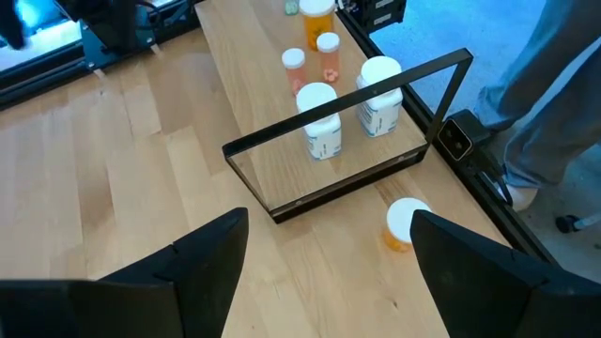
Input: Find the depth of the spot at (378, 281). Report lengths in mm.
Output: 336 millimeters.
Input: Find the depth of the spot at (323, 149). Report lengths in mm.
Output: 336 millimeters.
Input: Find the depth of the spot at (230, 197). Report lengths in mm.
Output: 404 millimeters.
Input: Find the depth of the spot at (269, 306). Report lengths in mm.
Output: 340 millimeters.
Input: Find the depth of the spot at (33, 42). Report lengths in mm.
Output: 599 millimeters.
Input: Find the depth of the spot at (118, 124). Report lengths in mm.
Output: 485 millimeters.
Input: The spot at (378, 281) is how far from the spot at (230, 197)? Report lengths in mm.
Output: 211 millimeters.
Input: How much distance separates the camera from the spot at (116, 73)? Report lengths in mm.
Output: 536 millimeters.
